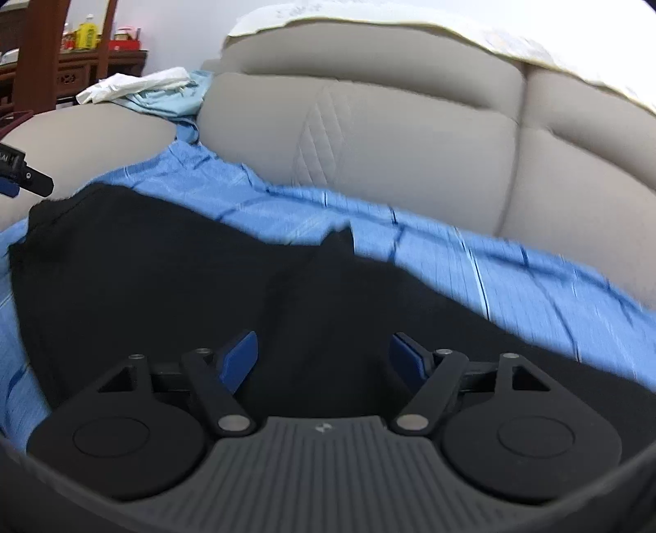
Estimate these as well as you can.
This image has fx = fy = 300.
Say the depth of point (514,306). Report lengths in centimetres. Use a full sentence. The distance from the camera to point (514,306) is 27.6 centimetres.
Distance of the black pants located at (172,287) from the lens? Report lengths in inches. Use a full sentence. The z-distance from the camera to the black pants located at (172,287) is 7.8 inches.
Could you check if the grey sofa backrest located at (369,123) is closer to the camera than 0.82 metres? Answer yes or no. yes
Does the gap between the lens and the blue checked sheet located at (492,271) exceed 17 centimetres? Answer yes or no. yes
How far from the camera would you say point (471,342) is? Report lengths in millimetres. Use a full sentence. The distance between the lens and point (471,342) is 180 millimetres.
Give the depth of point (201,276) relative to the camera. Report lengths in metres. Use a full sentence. From the viewpoint of this photo, point (201,276) is 0.213 metres away.
